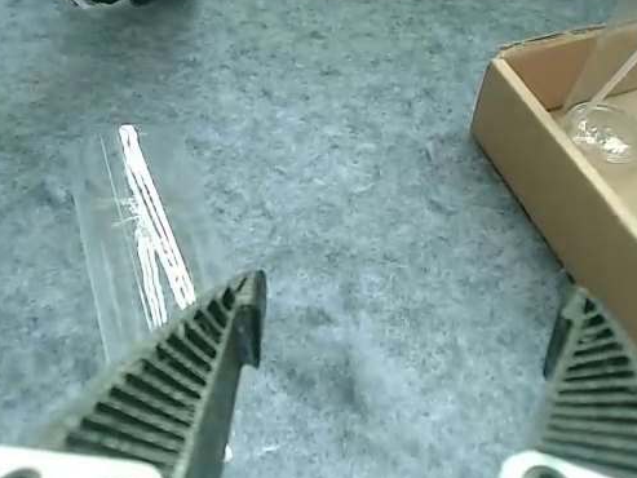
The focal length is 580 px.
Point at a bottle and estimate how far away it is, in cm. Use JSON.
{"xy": [138, 239], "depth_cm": 21.4}
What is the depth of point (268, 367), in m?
0.187
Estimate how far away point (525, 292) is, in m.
0.207
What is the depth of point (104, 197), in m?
0.225
